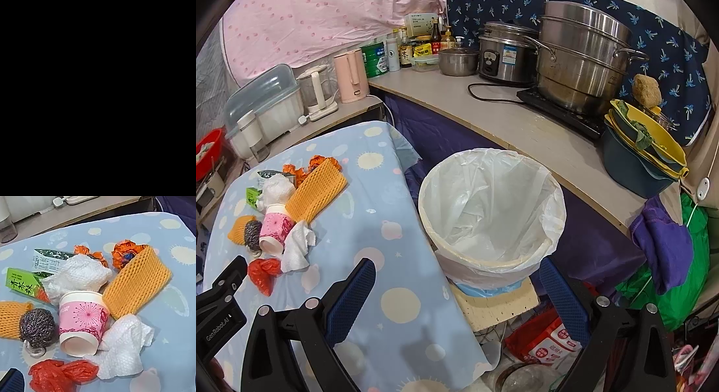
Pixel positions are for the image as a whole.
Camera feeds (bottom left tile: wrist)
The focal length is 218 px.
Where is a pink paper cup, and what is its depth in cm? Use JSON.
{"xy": [82, 322], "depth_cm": 29.5}
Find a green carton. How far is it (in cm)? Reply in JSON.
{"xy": [23, 284], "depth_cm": 39.7}
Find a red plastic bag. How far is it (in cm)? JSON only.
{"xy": [60, 378], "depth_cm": 25.6}
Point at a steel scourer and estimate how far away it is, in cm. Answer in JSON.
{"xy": [38, 327], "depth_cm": 29.9}
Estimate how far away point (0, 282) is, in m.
0.463
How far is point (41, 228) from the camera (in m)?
0.677
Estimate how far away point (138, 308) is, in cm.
35.0
